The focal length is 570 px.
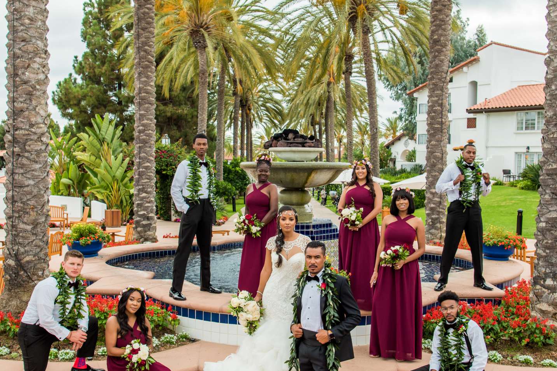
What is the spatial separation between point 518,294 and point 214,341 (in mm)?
3603

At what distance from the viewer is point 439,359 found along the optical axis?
16.3 feet

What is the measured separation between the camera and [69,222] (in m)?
20.8

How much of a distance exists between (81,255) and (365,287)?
11.0 ft

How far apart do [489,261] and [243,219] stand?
16.6 ft

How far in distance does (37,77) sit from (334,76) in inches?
781

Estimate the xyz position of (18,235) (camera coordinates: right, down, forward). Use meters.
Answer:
(-3.01, 0.58, 6.64)

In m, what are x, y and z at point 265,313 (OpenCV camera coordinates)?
(-0.11, 1.17, 5.19)

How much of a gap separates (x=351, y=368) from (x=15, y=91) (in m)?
4.85

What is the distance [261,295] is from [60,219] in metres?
16.2

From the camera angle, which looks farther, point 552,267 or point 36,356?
point 552,267

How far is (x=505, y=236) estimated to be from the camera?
9.90m

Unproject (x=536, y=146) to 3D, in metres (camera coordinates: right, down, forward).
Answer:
(17.05, -2.54, 37.62)

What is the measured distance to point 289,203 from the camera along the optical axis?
14443mm

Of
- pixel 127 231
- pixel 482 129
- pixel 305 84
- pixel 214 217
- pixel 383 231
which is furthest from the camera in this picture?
pixel 482 129

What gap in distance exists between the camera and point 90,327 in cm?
522

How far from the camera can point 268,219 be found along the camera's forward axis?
675 centimetres

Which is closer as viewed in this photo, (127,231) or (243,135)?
(127,231)

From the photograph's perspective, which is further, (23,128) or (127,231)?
(127,231)

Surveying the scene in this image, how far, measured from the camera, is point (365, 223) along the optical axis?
6.77 metres

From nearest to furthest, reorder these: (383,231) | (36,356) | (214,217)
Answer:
(36,356) < (383,231) < (214,217)

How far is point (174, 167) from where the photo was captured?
20116 millimetres

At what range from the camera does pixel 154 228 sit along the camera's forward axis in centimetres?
1183
